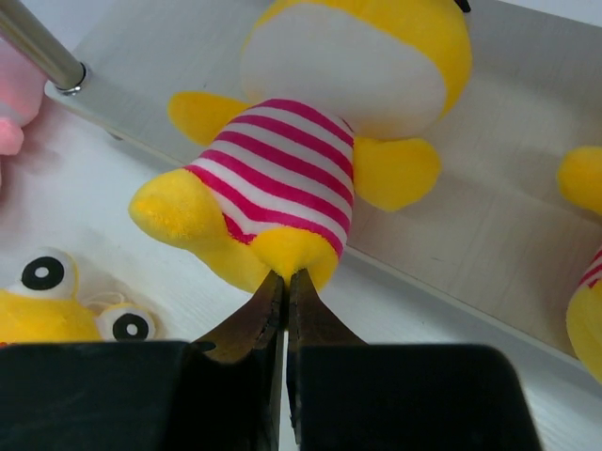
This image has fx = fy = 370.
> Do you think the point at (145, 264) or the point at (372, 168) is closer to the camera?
The point at (372, 168).
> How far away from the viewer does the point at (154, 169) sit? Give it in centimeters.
32.1 cm.
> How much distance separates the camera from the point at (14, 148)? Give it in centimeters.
30.9 cm.
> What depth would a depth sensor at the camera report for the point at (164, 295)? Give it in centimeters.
28.3 cm.
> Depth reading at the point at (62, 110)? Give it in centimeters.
35.9 cm.
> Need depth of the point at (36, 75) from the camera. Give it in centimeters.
33.7 cm.
